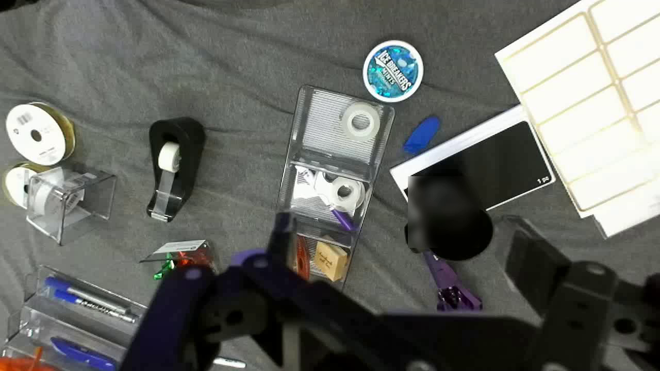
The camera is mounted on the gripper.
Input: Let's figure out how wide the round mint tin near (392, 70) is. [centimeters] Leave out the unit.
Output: 7.9
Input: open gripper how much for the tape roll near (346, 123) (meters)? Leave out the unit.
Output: 0.055
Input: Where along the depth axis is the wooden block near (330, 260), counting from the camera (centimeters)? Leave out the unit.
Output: 59.4
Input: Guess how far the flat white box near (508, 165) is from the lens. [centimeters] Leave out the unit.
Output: 54.6
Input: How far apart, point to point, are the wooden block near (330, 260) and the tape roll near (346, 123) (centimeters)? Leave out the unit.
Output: 21.4
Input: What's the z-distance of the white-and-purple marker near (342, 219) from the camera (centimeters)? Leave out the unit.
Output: 59.7
